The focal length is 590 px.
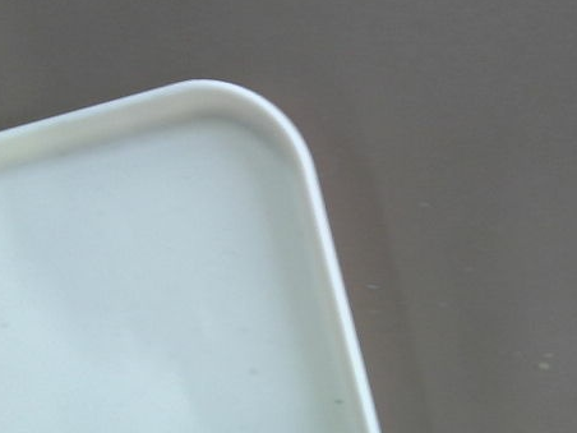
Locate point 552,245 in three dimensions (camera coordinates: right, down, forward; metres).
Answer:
(0.090, 0.010, 0.199)

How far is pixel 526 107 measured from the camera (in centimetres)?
19.5

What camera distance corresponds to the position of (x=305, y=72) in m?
0.20

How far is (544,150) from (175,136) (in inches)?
4.91

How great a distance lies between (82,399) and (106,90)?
0.375 ft

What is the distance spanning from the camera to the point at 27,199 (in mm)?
214

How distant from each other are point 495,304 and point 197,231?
107 millimetres

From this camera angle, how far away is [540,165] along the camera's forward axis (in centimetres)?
19.6

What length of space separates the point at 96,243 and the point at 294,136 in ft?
0.27

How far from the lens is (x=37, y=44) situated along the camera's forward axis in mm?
214

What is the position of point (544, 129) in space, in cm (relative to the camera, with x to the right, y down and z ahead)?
(8.5, -2.9, 19.5)

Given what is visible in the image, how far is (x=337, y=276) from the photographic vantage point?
20.6cm

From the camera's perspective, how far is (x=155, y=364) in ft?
0.71

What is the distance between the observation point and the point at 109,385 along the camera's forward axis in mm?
218

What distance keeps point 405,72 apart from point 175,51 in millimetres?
79

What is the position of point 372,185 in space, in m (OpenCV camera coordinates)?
(0.029, -0.011, 0.204)

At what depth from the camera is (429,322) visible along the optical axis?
0.677ft

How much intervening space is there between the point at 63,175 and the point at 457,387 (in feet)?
0.52
